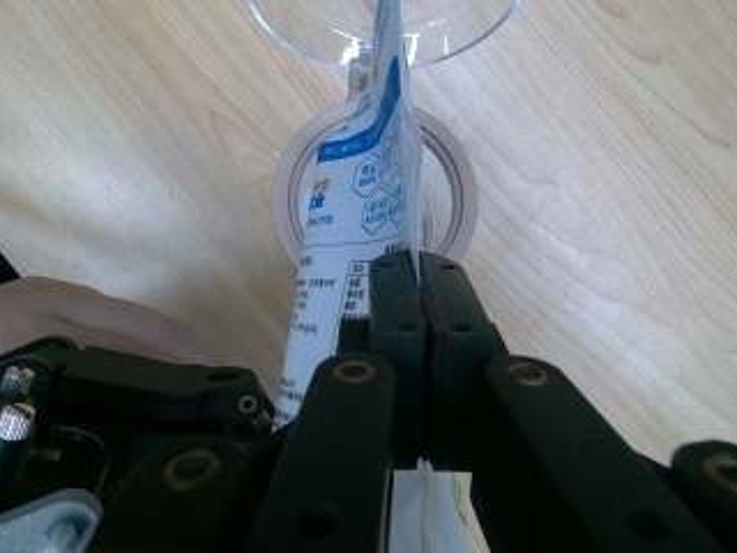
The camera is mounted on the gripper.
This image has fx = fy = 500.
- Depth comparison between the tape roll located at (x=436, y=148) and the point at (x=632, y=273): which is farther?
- the point at (x=632, y=273)
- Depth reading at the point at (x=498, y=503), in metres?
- 0.071 m
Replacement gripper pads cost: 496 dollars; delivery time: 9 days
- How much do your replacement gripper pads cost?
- The replacement gripper pads cost 496 dollars.
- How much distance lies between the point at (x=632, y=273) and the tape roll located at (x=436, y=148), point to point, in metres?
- 0.167 m
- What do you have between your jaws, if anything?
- A white and blue printed packet
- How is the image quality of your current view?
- Somewhat soft and grainy, but well lit
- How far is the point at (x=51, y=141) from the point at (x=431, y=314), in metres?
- 0.277 m
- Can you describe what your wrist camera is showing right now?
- Black gripper jaws are closed on a white and blue printed packet above a light wood-grain surface. Behind the packet is a ring that looks like a roll of tape, and the rim of a clear round object shows at the top. Black mechanical parts and what looks like a blurry patch of skin are at the left.
